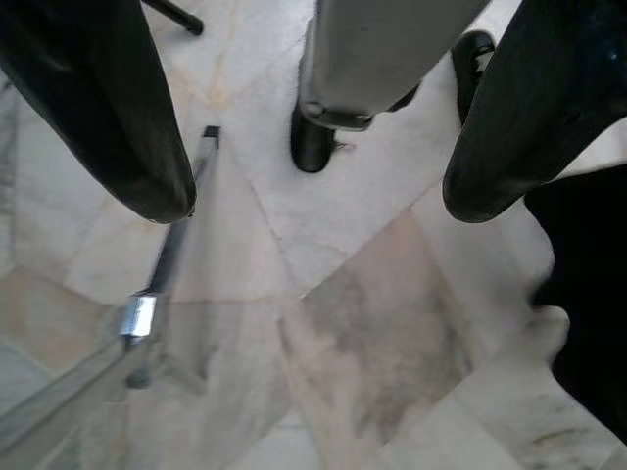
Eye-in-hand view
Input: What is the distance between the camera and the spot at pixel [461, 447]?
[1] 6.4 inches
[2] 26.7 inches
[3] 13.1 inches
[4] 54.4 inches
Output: [2] 26.7 inches
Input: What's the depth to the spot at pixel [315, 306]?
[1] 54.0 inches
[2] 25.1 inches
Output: [2] 25.1 inches
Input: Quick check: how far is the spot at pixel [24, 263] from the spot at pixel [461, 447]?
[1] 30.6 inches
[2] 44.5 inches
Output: [1] 30.6 inches
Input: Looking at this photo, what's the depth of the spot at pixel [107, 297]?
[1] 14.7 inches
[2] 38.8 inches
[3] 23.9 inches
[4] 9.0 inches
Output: [3] 23.9 inches
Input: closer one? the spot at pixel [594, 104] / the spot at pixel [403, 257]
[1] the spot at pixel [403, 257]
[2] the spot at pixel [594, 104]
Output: [2] the spot at pixel [594, 104]
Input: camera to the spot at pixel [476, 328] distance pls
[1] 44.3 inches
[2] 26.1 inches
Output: [2] 26.1 inches
